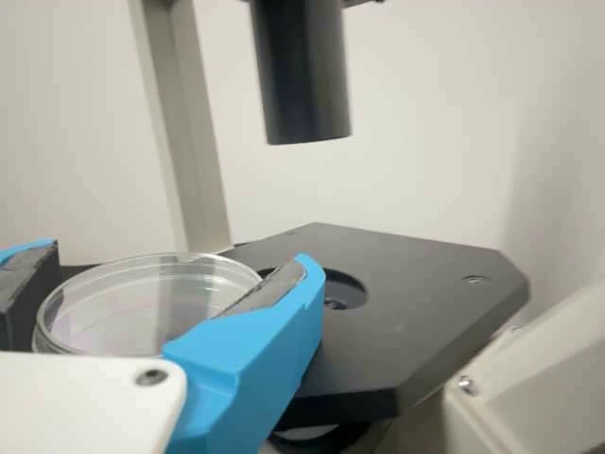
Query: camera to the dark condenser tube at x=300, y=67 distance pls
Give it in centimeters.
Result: 18.6 cm.
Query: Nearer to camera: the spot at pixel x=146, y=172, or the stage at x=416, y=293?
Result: The stage at x=416, y=293.
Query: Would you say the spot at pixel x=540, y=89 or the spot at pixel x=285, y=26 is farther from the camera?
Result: The spot at pixel x=540, y=89.
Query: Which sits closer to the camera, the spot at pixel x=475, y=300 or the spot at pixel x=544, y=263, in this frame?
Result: The spot at pixel x=475, y=300.
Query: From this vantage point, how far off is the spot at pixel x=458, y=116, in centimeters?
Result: 35.9 cm.
